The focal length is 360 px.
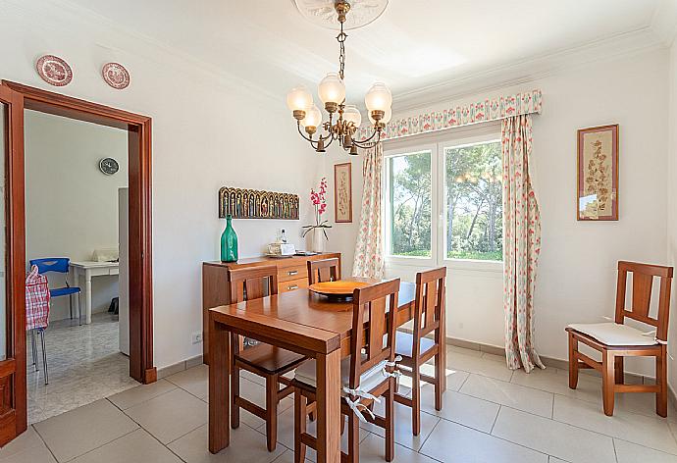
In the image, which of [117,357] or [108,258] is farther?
[108,258]

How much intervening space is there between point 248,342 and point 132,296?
1.12 metres

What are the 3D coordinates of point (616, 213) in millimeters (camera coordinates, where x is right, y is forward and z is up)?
(2201, 2818, 144)

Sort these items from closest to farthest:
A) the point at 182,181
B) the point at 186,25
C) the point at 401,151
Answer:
the point at 186,25, the point at 182,181, the point at 401,151

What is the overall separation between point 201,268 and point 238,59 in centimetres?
190

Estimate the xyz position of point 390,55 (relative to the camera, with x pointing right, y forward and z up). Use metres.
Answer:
(0.44, 3.01, 1.49)

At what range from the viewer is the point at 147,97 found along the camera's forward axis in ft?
9.41

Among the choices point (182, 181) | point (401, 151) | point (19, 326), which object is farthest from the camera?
point (401, 151)

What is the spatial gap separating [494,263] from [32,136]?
18.6 feet

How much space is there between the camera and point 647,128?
2.72 meters

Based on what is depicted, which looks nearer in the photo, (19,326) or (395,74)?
(19,326)

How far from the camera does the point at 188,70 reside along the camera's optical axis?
314cm

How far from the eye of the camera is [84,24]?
2.47m

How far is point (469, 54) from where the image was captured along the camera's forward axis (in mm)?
2986

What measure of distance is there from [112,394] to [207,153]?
2.12 m

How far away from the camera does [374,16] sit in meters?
2.31

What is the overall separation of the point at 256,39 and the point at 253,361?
2.37 m

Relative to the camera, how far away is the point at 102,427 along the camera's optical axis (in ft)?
7.36

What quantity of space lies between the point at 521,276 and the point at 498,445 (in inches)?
60.9

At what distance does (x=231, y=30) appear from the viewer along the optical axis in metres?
2.66

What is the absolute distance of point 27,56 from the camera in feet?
7.38

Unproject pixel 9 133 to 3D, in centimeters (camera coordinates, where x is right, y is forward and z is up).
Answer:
(-200, 216, 59)
